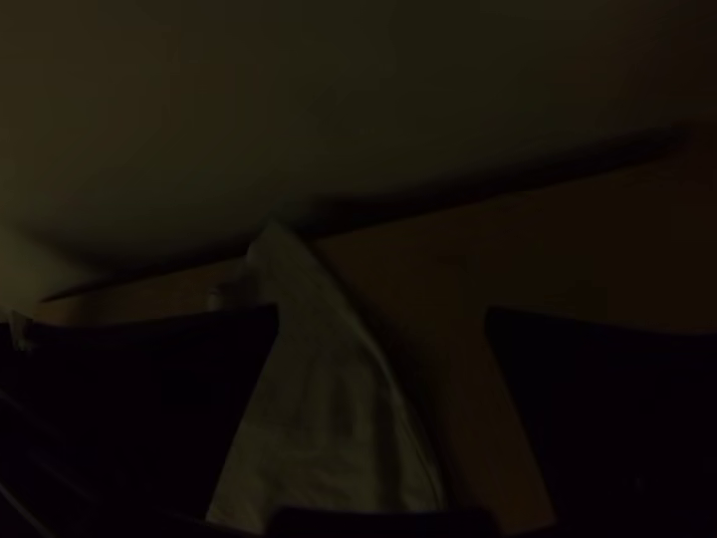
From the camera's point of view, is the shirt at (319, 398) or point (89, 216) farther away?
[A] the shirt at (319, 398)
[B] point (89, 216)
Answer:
[B]
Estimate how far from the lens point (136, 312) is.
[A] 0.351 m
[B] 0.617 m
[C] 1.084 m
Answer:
[A]
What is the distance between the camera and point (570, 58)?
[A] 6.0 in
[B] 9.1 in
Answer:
[A]
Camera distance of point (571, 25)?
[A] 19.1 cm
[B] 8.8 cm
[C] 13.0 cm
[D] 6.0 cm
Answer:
[C]
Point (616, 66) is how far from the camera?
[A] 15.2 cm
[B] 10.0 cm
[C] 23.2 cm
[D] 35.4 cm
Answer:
[A]
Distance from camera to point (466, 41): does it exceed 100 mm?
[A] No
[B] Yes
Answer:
[B]
